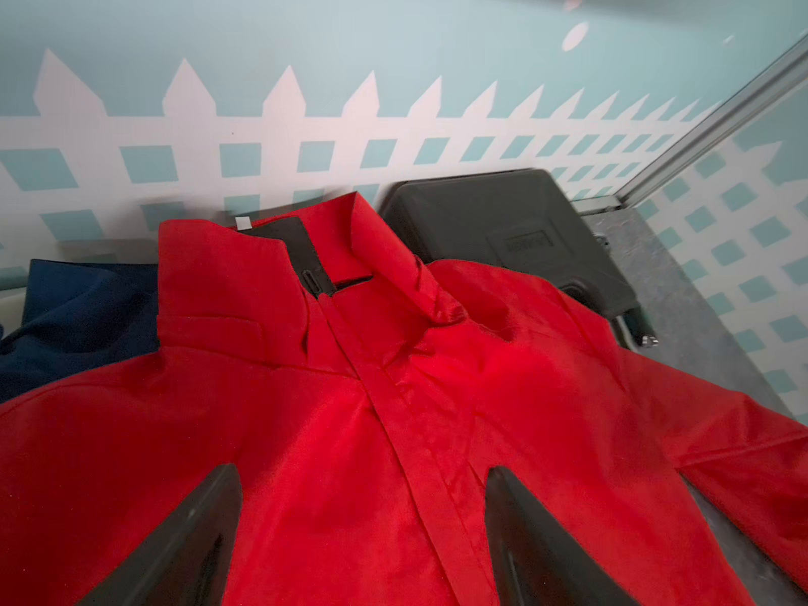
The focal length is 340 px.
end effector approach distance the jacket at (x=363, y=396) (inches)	3.9
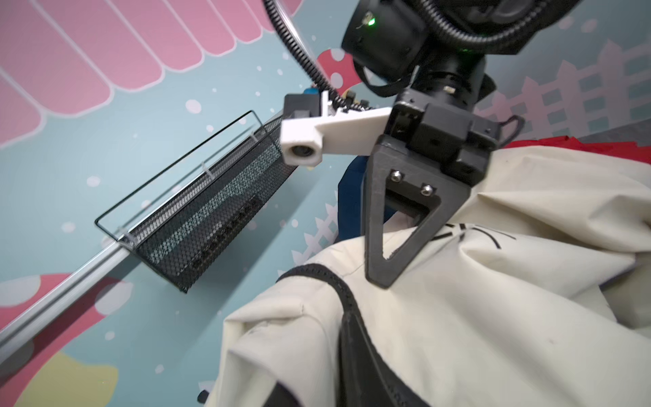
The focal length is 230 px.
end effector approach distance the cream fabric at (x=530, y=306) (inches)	0.4
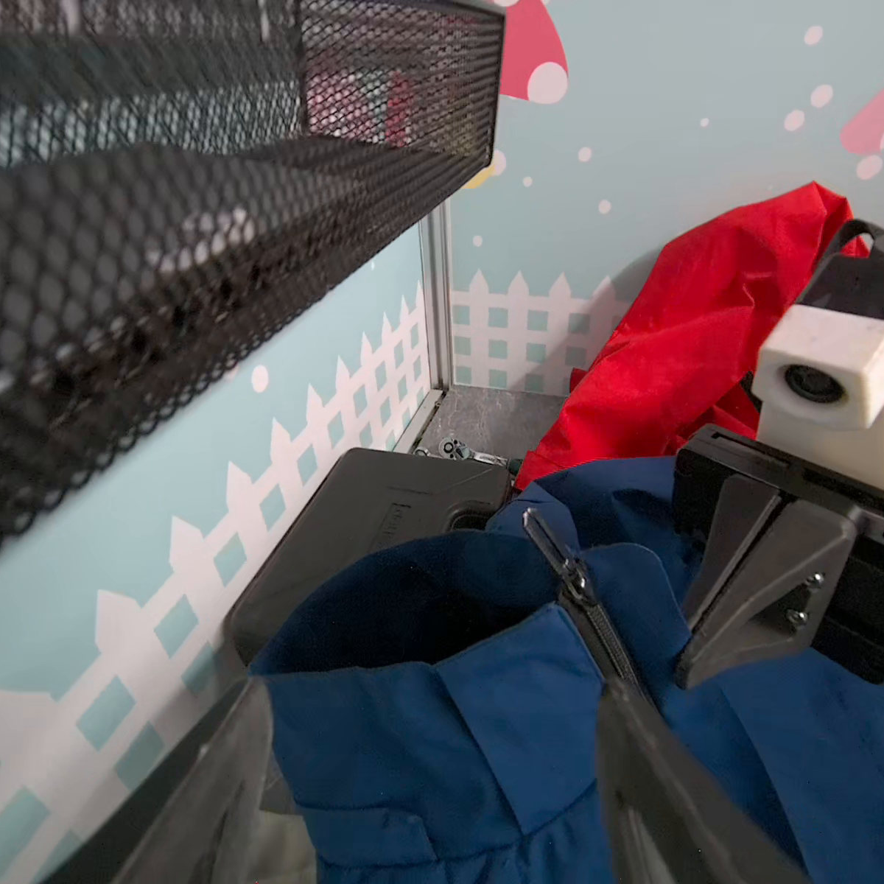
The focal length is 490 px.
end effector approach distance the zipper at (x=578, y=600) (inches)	3.0
